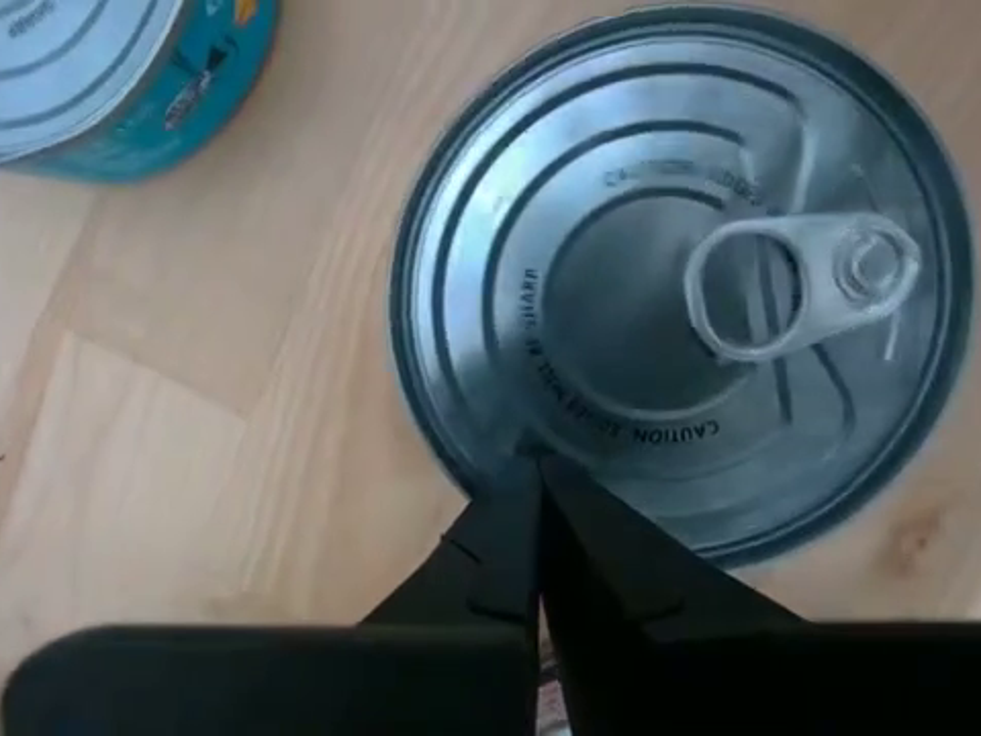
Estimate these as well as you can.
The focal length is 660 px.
Input: Is the teal tin near 31,74 on the gripper's right or left side?
Output: left
Input: How far are the tips of the gripper jaws from the silver pull-tab tin near 685,266? (Unit: inches) Roughly is fine. Leave out the unit.
Output: 2
